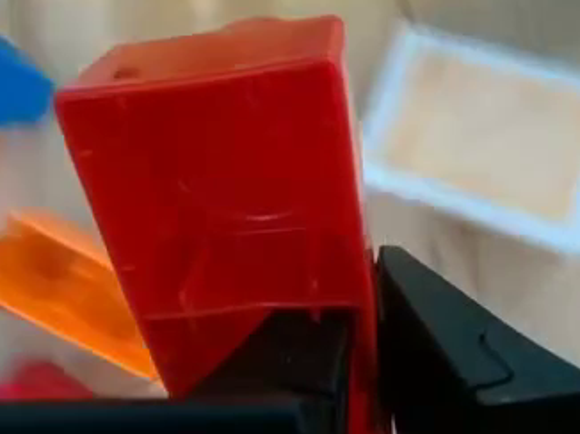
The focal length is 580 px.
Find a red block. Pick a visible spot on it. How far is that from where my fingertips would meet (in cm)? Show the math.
Where the fingertips would meet: pixel (373, 280), depth ≈ 10.9 cm
Red block: pixel (226, 169), depth ≈ 7.0 cm
Ahead = object depth − fingertip depth = 7.0 − 10.9 = -3.9 cm
Right of the fingertips ≈ -2.1 cm
Down from the fingertips ≈ -2.0 cm
Straight-line distance = √(ahead² + right² + down²) = √((-3.9)² + (-2.1)² + (-2.0)²) = 4.9 cm
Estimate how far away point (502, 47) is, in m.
0.24
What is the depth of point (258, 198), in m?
0.07
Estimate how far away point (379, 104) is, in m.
0.23
